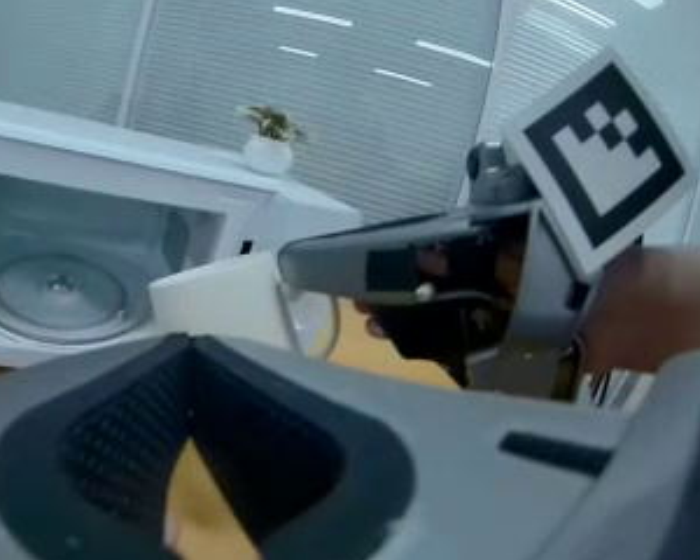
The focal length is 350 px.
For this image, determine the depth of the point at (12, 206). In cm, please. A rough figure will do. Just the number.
36
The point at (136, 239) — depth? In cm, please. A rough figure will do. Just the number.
51
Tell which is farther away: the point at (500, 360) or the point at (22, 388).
point at (500, 360)
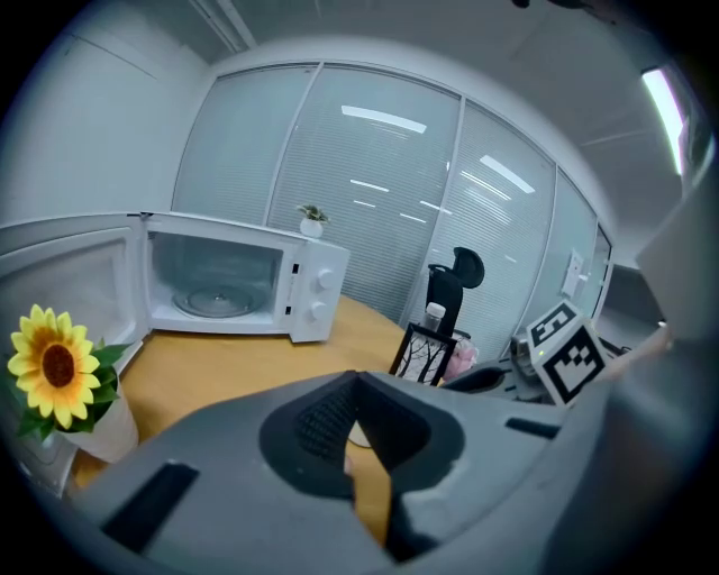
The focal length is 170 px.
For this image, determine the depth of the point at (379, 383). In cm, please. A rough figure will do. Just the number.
9
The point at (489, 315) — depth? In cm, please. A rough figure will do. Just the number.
114
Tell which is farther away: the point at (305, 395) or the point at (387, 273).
point at (387, 273)
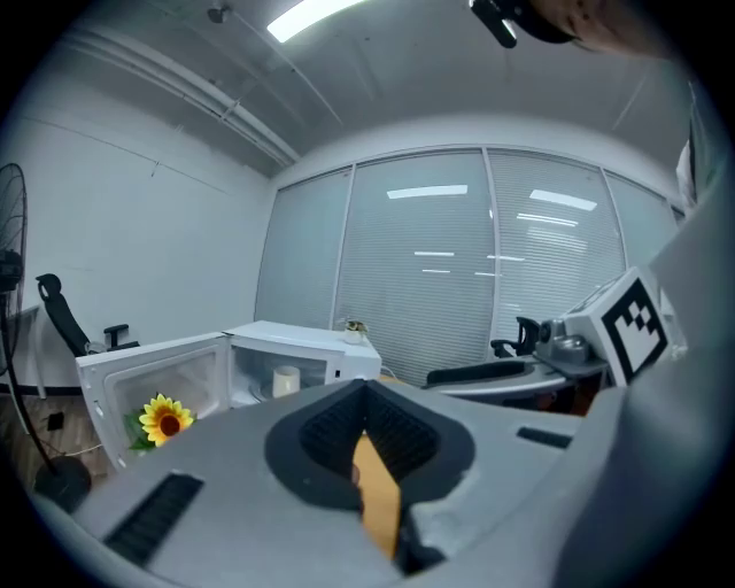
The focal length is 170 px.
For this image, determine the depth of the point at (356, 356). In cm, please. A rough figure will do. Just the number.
43
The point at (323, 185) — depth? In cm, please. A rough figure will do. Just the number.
155
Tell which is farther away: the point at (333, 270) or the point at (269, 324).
point at (333, 270)
